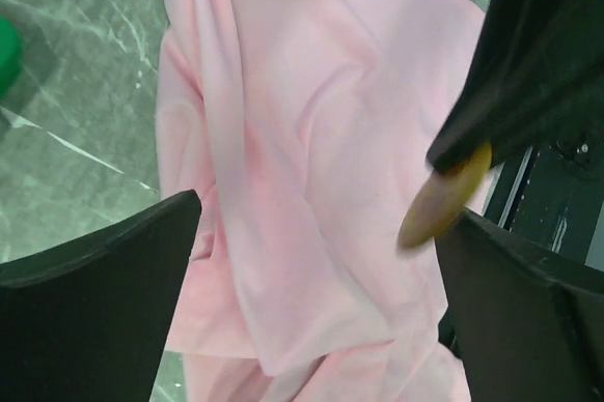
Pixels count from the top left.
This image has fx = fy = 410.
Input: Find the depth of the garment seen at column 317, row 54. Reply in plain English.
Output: Estimated at 39.3 cm.
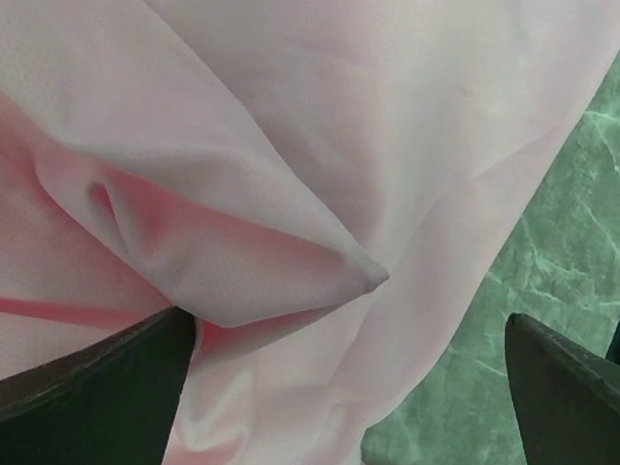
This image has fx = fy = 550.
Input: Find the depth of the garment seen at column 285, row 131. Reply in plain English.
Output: Estimated at 17.8 cm.
